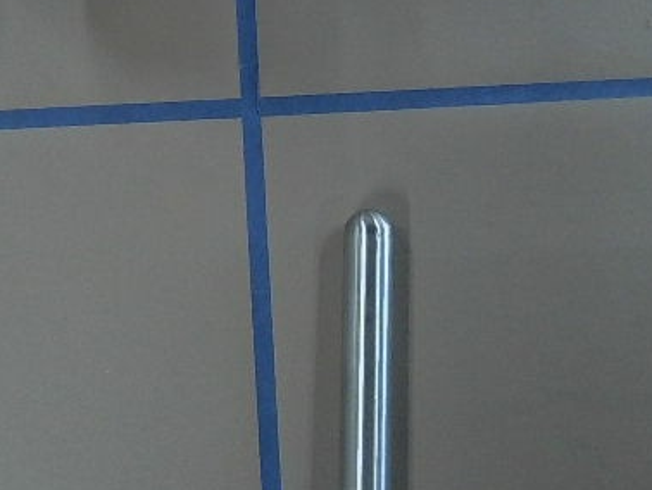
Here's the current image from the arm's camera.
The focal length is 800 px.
| the surface at x=621, y=226 z-depth | 0.418 m |
| point-to-point distance the surface at x=516, y=38–the surface at x=621, y=226 | 0.109 m |
| camera-to-surface at x=516, y=38 distance | 0.410 m |
| distance camera to the surface at x=649, y=314 | 0.421 m |
| the surface at x=606, y=78 distance from viewpoint | 0.415 m |
| the surface at x=507, y=442 depth (from camera) | 0.416 m |
| the surface at x=606, y=78 to the surface at x=578, y=361 dist | 0.144 m |
